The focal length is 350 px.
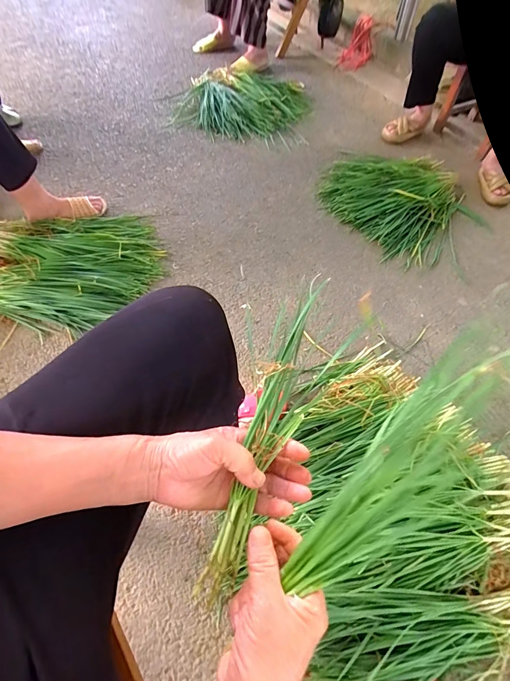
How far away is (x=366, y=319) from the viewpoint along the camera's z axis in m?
1.046

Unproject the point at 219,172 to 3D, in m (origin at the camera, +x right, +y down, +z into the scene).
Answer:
(-0.182, -0.850, 1.785)

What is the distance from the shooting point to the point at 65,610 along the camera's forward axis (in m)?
0.281

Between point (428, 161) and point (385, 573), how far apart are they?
1410mm

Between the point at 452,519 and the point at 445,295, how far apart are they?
0.717 meters

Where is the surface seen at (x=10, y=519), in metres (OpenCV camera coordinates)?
(-0.190, 0.139, 0.273)

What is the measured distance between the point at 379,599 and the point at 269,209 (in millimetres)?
1293

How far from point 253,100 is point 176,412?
88.59 inches

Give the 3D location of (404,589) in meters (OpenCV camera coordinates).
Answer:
(0.245, 0.408, 0.576)

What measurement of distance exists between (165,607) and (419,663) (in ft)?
1.425

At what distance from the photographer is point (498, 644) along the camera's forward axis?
0.591 m

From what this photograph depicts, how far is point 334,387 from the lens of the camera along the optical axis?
814mm

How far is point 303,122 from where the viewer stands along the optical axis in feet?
6.113

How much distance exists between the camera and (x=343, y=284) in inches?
44.64

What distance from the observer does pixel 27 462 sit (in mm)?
271

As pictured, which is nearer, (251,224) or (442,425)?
(442,425)

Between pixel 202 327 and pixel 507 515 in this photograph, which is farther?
pixel 507 515

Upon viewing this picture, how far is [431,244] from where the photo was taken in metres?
1.239

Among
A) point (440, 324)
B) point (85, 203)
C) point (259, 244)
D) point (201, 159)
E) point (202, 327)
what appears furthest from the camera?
point (201, 159)

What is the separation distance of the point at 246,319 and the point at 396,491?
23.68 inches

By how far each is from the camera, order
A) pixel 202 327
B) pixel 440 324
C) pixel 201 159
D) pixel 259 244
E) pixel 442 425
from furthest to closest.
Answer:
pixel 201 159 > pixel 259 244 > pixel 440 324 > pixel 442 425 > pixel 202 327

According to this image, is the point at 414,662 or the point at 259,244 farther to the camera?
the point at 259,244

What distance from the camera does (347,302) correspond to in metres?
1.091
